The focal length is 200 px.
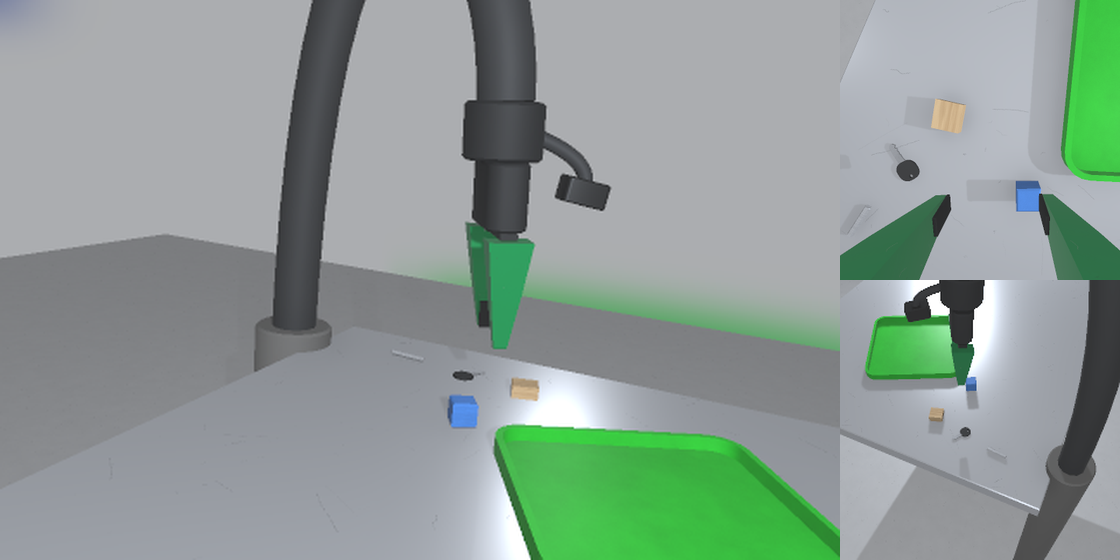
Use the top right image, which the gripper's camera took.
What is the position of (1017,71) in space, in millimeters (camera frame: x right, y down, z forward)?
(36, -66, 192)

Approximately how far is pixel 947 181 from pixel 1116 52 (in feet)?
0.69

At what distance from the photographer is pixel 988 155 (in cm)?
21.0

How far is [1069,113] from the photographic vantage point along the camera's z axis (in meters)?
0.17

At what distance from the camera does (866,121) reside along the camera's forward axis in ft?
0.73

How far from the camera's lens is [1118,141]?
0.18 meters

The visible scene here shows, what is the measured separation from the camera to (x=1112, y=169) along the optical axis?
7.45 inches

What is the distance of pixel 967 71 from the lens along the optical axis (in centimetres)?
19.9

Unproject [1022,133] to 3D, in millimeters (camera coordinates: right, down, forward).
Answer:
(44, -7, 201)

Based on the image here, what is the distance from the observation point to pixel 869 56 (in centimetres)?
21.1

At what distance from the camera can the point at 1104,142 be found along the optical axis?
18.6 cm

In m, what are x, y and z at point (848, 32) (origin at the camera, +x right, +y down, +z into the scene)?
(-0.656, -0.549, 1.163)

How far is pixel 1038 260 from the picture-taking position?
22.2 cm
